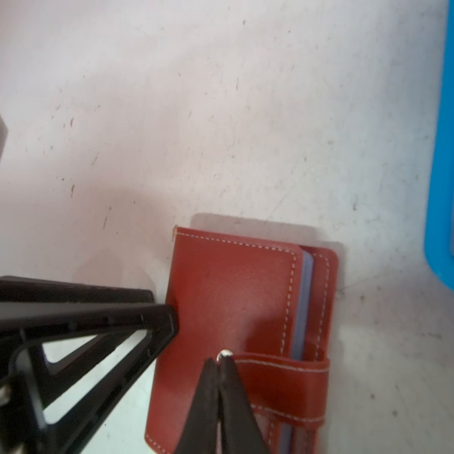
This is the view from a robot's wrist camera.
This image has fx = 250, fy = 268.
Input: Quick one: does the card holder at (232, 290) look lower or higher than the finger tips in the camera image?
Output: higher
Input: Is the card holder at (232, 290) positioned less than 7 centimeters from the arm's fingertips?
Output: yes
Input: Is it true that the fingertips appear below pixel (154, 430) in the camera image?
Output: no
